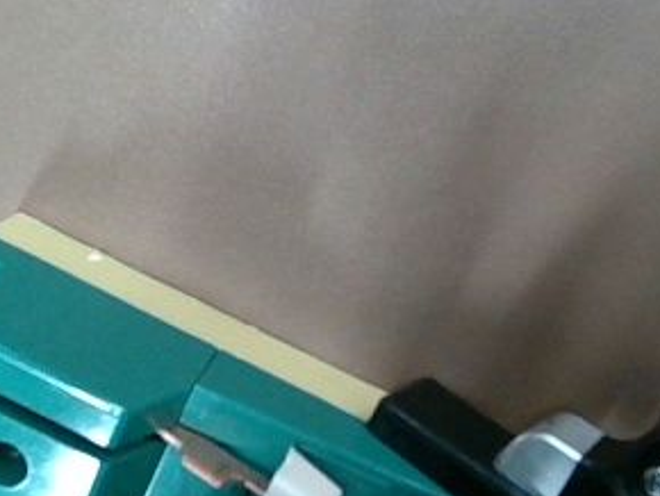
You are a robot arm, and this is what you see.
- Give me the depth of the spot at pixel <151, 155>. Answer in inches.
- 7.0 inches or so.
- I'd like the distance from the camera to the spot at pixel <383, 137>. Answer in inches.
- Roughly 6.6 inches.
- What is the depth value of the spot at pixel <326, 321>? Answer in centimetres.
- That's 18.1 centimetres.
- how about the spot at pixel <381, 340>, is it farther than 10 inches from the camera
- no
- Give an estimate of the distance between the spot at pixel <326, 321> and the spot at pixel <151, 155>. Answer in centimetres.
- It's about 4.9 centimetres.
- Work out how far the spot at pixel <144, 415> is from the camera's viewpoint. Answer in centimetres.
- Its depth is about 14.8 centimetres.
